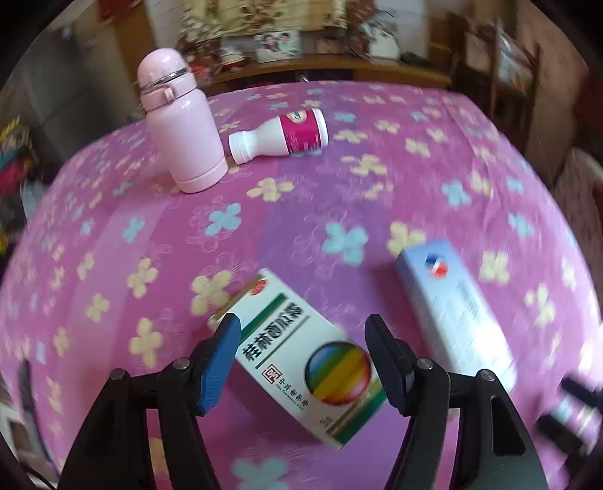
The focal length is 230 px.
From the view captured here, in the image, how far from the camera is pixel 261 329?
12.1 cm

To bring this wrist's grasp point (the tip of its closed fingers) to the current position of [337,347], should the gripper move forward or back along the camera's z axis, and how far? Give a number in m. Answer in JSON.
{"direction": "back", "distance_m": 0.018}

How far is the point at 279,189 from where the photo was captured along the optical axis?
0.727 ft

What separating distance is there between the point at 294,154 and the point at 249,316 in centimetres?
20.3

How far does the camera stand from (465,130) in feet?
0.936

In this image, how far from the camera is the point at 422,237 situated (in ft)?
0.574

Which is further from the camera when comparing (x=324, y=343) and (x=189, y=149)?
(x=189, y=149)

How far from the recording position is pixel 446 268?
13.7cm

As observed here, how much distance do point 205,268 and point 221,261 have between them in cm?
1.5

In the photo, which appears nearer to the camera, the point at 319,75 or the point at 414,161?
the point at 414,161

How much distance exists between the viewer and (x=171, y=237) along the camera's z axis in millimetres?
204

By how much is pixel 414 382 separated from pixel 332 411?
0.158ft

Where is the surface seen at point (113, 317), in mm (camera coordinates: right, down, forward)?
(-179, 56, 162)

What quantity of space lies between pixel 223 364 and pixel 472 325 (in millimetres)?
144

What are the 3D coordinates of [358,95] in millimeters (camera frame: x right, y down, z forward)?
(115, -323, 366)

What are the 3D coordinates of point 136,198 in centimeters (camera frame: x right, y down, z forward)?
(-22.8, -8.4, 25.5)

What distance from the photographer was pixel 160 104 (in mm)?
144

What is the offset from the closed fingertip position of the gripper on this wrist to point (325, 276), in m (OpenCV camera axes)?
(0.018, -0.022, 0.035)

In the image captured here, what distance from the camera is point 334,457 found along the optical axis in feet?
0.325

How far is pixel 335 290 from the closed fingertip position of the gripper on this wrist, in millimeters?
40

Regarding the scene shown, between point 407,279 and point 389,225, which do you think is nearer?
point 407,279

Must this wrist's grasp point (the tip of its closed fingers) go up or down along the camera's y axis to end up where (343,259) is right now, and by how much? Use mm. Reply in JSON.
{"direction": "up", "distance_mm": 35}

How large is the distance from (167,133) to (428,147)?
1.016 ft

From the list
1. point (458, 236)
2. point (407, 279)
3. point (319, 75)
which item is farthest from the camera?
point (319, 75)

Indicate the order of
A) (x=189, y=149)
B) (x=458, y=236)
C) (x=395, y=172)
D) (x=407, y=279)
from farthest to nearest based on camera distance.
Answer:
(x=395, y=172) → (x=189, y=149) → (x=458, y=236) → (x=407, y=279)

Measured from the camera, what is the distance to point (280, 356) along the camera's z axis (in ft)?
0.368

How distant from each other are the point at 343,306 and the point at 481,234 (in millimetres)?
155
